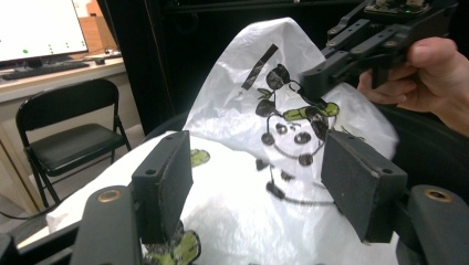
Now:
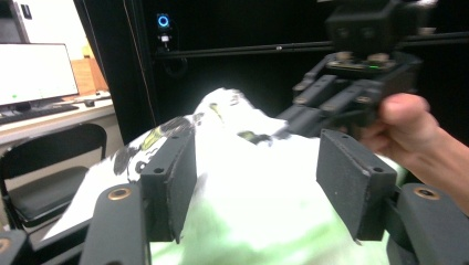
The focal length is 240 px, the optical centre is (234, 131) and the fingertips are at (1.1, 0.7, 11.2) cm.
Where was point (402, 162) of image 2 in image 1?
[428, 106]
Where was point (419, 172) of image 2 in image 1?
[447, 117]
